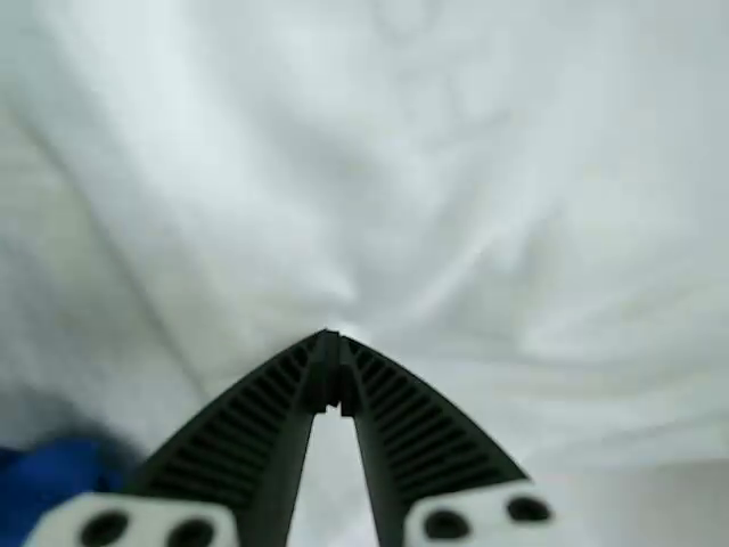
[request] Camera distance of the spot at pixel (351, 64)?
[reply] Estimated at 10.7cm.
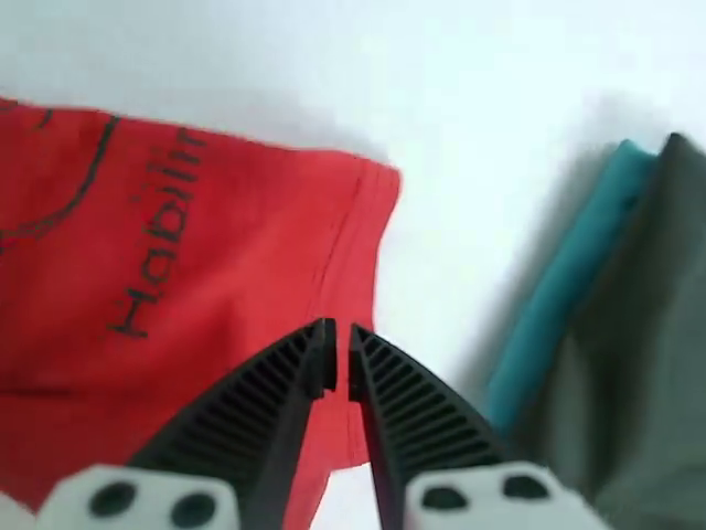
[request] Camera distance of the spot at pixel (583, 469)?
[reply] Estimated at 17.7cm.
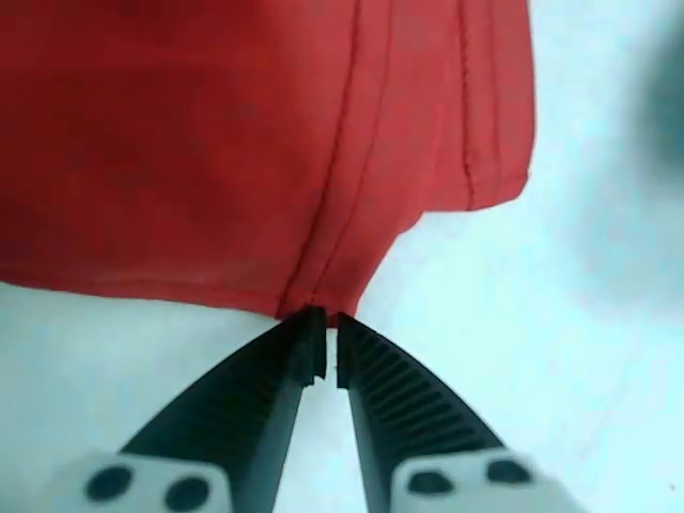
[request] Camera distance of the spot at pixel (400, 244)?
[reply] Estimated at 12.1cm.
